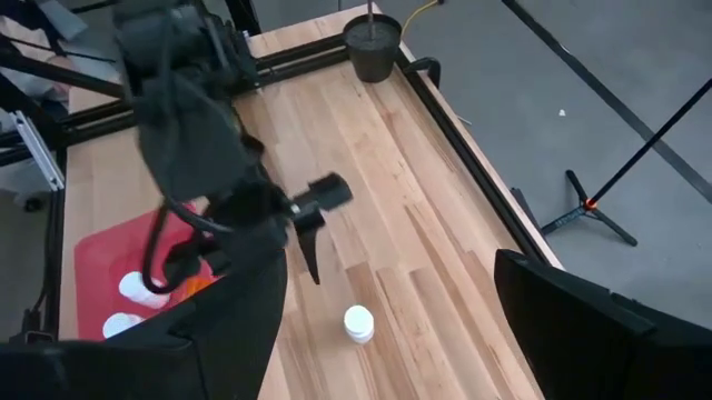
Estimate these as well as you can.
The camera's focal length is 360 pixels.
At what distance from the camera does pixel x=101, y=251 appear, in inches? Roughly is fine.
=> 23 in
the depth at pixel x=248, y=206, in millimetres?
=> 283 mm
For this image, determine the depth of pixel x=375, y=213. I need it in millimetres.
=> 631 mm
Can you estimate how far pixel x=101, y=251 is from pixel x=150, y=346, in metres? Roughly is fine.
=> 0.66 m
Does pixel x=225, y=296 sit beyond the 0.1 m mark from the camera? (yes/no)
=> no
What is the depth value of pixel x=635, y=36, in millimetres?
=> 2103 mm
